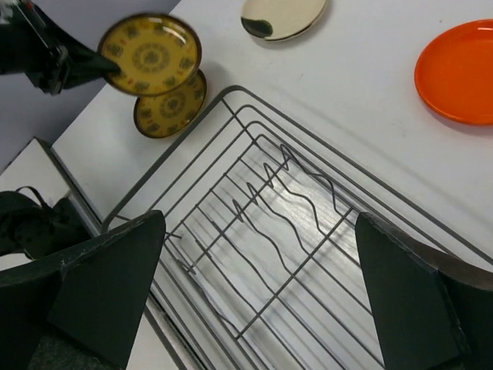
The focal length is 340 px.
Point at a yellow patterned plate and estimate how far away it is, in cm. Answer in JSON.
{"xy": [155, 49], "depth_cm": 49.6}
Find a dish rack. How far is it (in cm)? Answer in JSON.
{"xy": [259, 281], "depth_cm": 42.0}
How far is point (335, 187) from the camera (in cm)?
42.9
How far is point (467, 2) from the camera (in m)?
0.456
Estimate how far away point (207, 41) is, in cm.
62.2
